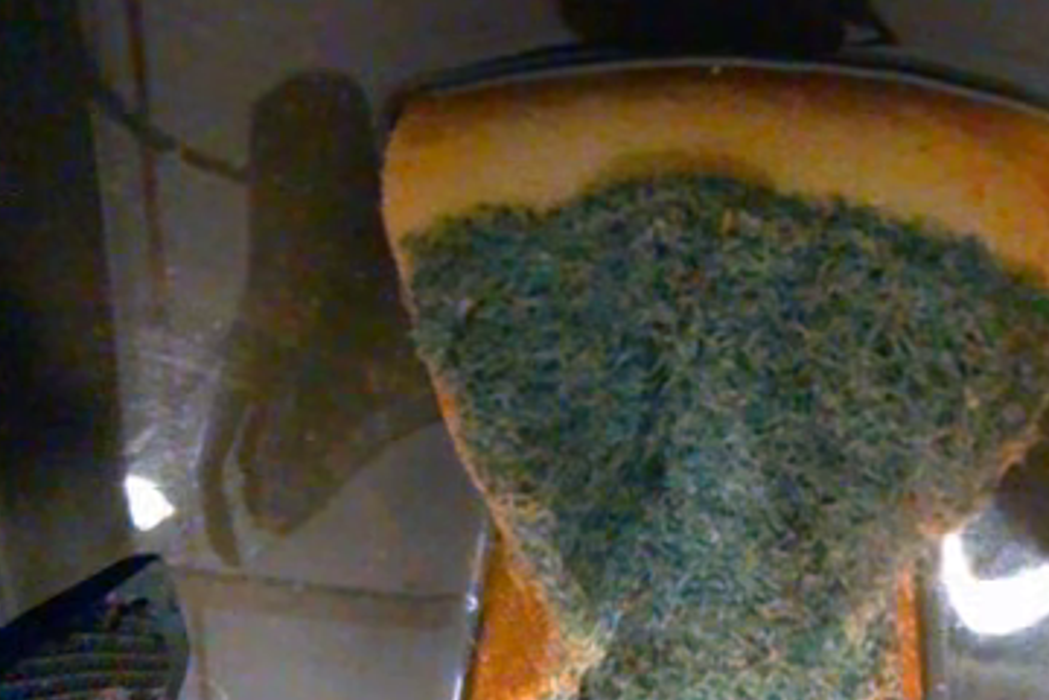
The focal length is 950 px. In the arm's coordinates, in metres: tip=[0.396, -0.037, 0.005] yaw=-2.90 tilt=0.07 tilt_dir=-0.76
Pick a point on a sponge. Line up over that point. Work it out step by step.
Sponge: pixel (744, 412)
Spot straight below the gripper: (642, 599)
Offset right in the picture ≈ 0.009 m
Offset up in the picture ≈ 0.028 m
Picture right, in the arm's axes = (cos(yaw), sin(yaw)) = (cos(-2.90), sin(-2.90)) = (-0.971, -0.239)
Picture up, in the arm's axes = (-sin(yaw), cos(yaw)) = (0.239, -0.971)
Move = offset right · picture right + offset up · picture up = 0.009 · (-0.971, -0.239) + 0.028 · (0.239, -0.971) = (-0.002, -0.029) m
New position = tip + move = (0.396, -0.037) + (-0.002, -0.029) = (0.394, -0.066) m
Distance to move = √((-0.002)² + (-0.029)²) = 0.029 m
Already lined up (within 0.02 m)? 0.029 ≥ 0.02, so no
